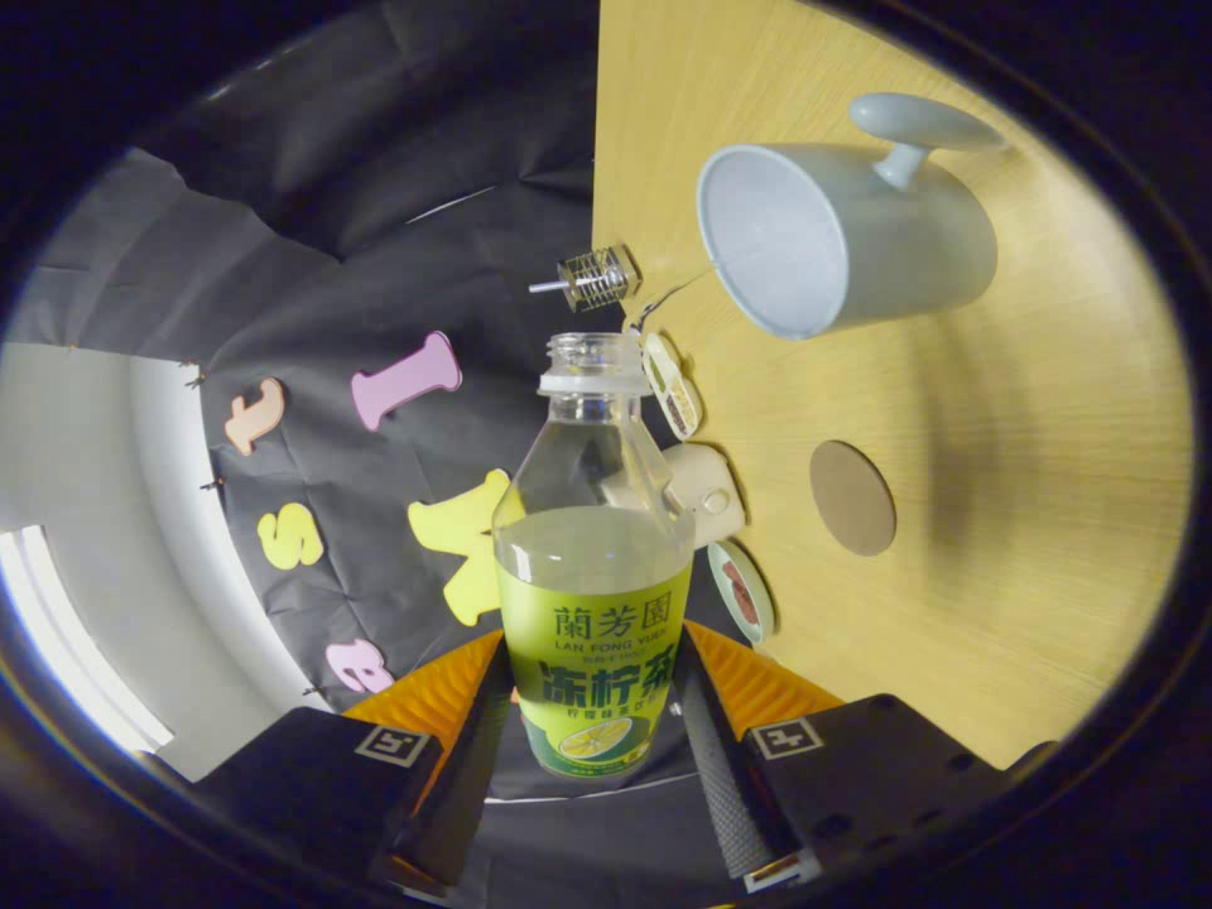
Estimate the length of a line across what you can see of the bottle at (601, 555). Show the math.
True span ≈ 5.1 cm
Opposite edges: (496, 555), (692, 555)
Apparent span = 692 − 496 = 196 px
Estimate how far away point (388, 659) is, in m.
0.878
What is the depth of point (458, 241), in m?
0.788
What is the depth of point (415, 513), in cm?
84.6
